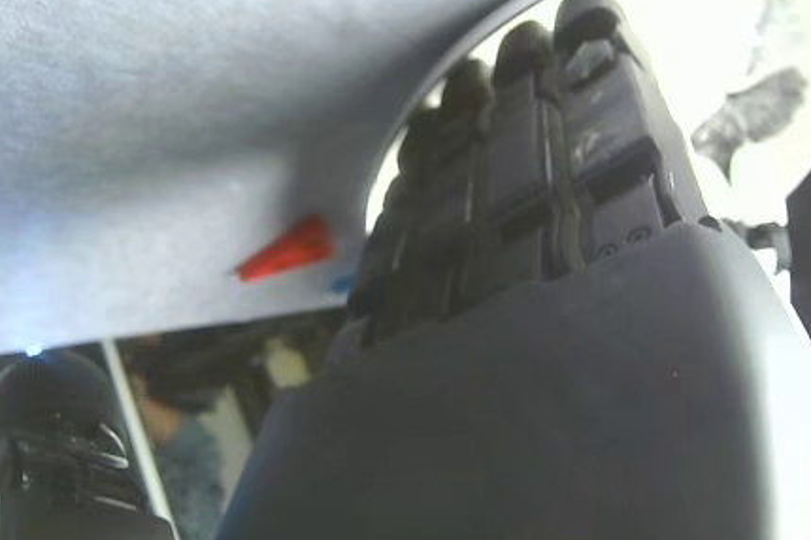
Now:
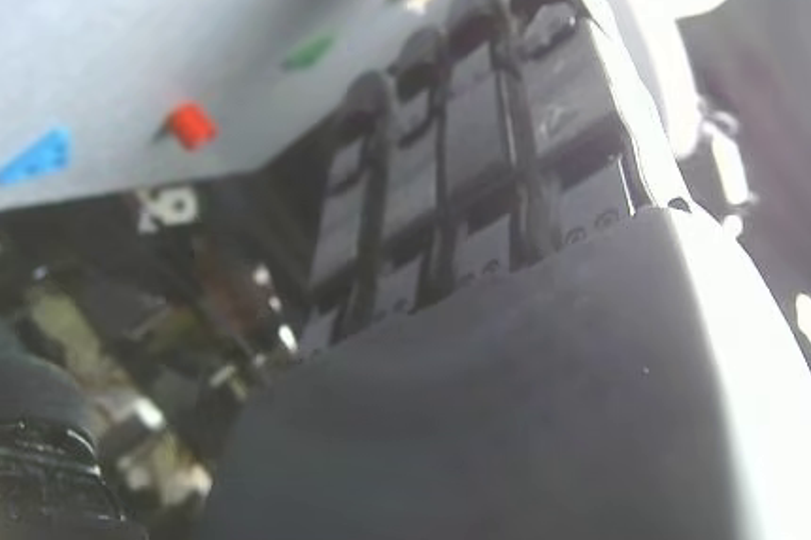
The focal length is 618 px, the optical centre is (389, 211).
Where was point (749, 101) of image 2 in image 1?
out of view
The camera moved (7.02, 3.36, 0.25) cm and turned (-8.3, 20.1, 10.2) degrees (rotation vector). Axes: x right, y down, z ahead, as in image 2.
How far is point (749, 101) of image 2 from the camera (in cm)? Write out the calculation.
In image 1: out of view, so can't triangulate
Depth by eye ≈ 91.6 cm
